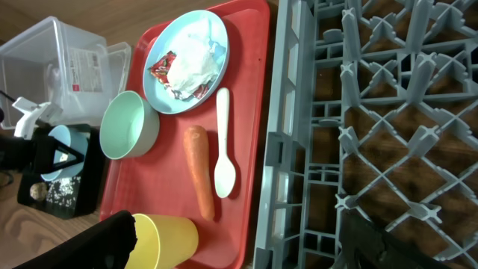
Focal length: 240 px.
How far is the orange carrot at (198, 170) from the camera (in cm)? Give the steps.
Physical size ≈ 12.3 cm
Opposite edges: (194, 125), (202, 216)
Apparent size = sqrt((202 - 194)^2 + (216 - 125)^2) = 91 px
Depth = focal length * physical size / apparent size = 240 * 12.3 / 91 = 32.4 cm
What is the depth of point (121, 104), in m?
0.44
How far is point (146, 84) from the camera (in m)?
0.44
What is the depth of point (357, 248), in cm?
8.2
